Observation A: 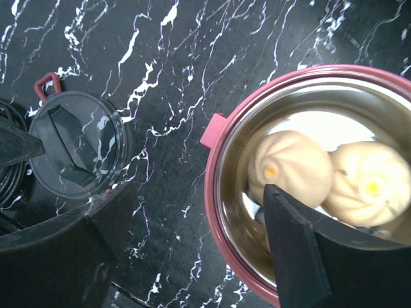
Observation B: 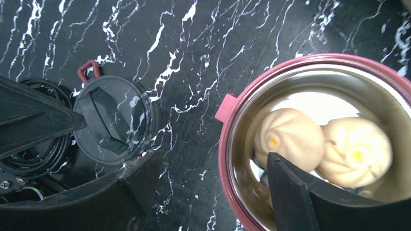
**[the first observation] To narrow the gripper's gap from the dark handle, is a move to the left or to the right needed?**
Left

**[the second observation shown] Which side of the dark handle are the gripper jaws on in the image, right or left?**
Right

